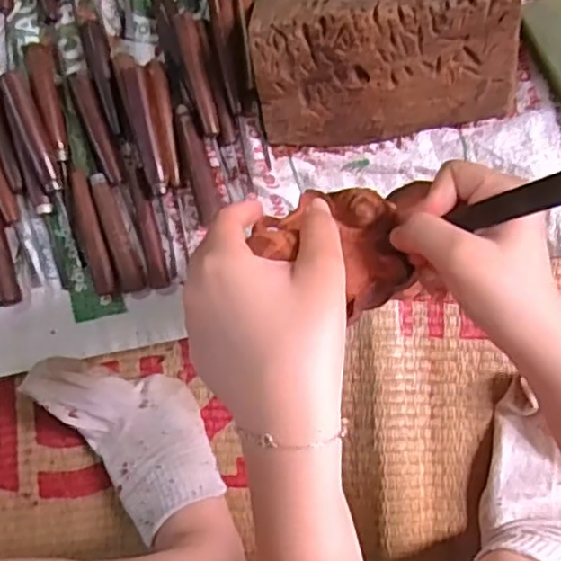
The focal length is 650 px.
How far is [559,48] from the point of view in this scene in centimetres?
51.1

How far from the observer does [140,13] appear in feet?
1.942

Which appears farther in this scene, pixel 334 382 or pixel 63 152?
pixel 63 152

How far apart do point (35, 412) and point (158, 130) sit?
281 mm

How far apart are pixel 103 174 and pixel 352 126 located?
0.225 metres

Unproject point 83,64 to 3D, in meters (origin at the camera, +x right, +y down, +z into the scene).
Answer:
(-0.178, -0.195, 0.601)

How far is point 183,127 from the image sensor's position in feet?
1.879

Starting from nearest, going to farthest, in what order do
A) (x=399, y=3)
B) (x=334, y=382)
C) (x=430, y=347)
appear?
1. (x=334, y=382)
2. (x=399, y=3)
3. (x=430, y=347)

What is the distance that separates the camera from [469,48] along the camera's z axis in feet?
1.654

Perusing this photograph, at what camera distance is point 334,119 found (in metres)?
0.549

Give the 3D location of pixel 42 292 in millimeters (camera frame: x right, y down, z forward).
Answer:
(-218, 11, 607)

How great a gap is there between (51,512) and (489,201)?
1.592 ft

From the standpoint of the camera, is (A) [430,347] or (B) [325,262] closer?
(B) [325,262]

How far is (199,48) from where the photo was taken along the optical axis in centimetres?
56.3

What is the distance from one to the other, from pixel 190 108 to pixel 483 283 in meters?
0.348

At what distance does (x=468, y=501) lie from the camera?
0.547 meters

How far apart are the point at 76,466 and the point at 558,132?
0.512 meters

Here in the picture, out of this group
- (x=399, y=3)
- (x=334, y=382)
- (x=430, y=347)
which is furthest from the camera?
(x=430, y=347)

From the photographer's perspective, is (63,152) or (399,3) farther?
(63,152)

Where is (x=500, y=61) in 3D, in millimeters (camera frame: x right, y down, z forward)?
(171, -170, 507)

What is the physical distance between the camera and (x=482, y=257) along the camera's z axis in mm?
318

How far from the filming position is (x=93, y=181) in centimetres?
58.6

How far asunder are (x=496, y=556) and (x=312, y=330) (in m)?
0.286
